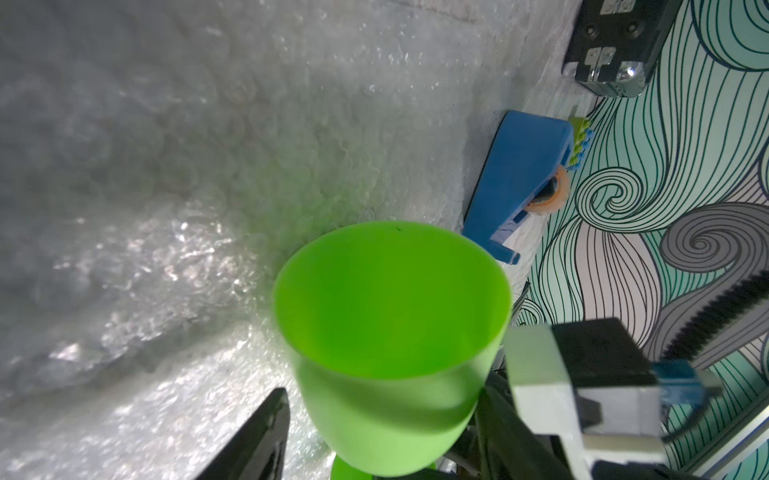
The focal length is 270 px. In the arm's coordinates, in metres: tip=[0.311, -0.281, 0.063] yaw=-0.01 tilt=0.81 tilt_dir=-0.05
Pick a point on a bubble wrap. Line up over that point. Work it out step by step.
Bubble wrap: pixel (166, 216)
Going straight down, the gripper lands at: (298, 318)
Error right in the picture ≈ -0.034 m
Error up in the picture ≈ 0.059 m
Picture right, in the arm's axes = (cos(yaw), sin(yaw)) = (cos(-0.01), sin(-0.01)) = (1.000, -0.010)
Picture up, in the arm's axes = (-sin(yaw), cos(yaw)) = (0.010, 1.000)
Move = error right * picture right + error up * picture up = -0.034 * (1.000, -0.010) + 0.059 * (0.010, 1.000) = (-0.033, 0.059) m
Target = tip + move = (0.311, -0.281) + (-0.033, 0.059) = (0.278, -0.222) m
Length of the move = sqrt((-0.033)^2 + 0.059^2) = 0.068 m
Lined up before the move (within 0.02 m)? 0.068 >= 0.02, so no
